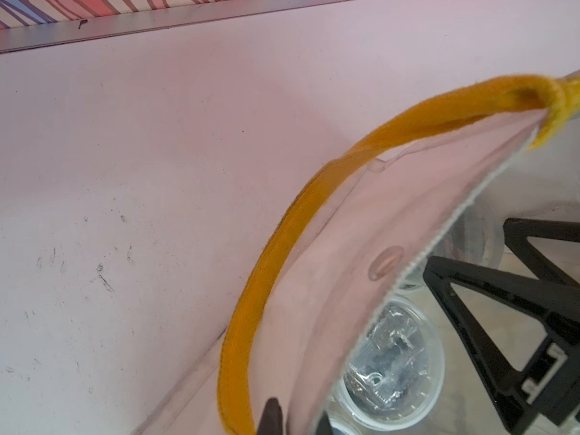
The camera sees the spot at pixel (8, 210) at a depth of 0.263 meters.
Seen from the camera, of the spot at pixel (136, 17) and the spot at pixel (6, 105) the further one is the spot at pixel (136, 17).
Judging by eye, the spot at pixel (565, 349) is 0.127 meters from the camera.
The spot at pixel (6, 105) and the spot at pixel (107, 121) are 0.082 meters apart.
As the crow flies, the spot at pixel (565, 349) to the spot at pixel (84, 197) is 0.333 meters.
Of the spot at pixel (84, 197) and the spot at pixel (202, 46), the more remote from the camera is the spot at pixel (202, 46).
